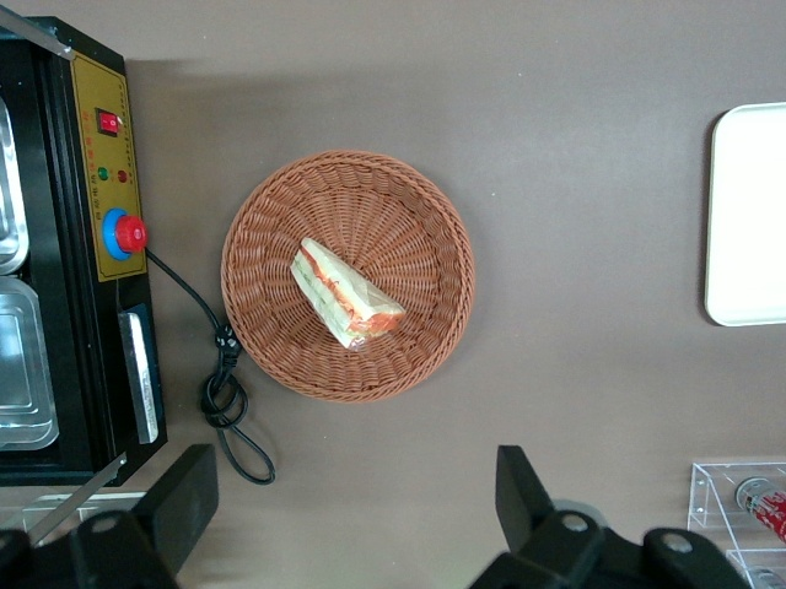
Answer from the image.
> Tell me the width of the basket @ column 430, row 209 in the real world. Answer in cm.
About 29.1 cm.
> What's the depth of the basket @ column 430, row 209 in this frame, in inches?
About 21.3 in.
